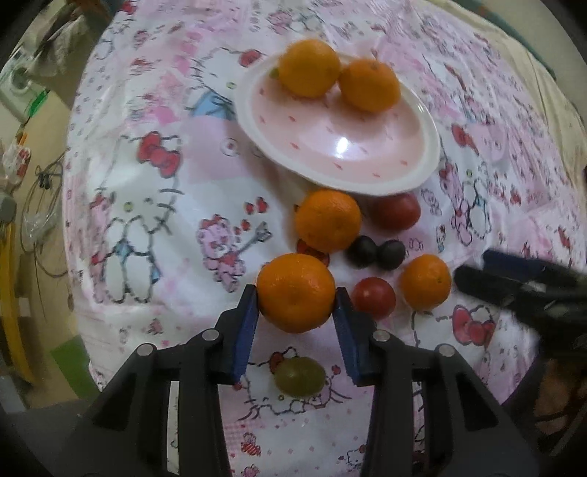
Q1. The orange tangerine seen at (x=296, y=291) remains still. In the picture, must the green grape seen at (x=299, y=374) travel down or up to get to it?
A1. up

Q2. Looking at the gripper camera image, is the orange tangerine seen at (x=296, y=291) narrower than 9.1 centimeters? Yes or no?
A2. yes

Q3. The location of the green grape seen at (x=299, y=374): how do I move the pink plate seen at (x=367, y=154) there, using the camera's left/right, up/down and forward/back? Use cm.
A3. left: 6.4 centimeters, down: 15.8 centimeters, back: 7.2 centimeters

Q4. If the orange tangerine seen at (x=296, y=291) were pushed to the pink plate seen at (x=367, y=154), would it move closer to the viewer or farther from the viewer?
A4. farther

